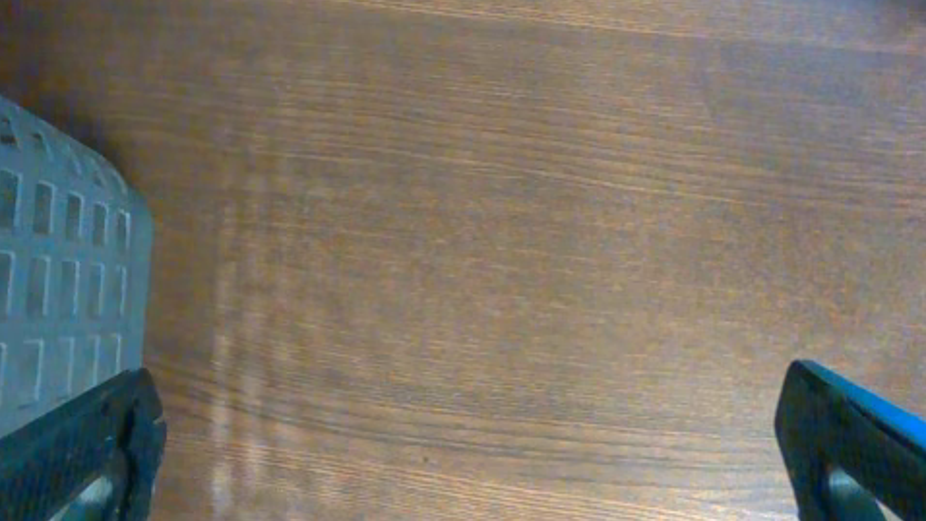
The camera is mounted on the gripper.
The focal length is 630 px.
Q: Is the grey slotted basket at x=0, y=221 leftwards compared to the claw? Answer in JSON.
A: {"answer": true}
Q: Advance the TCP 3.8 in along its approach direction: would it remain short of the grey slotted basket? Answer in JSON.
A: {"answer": true}
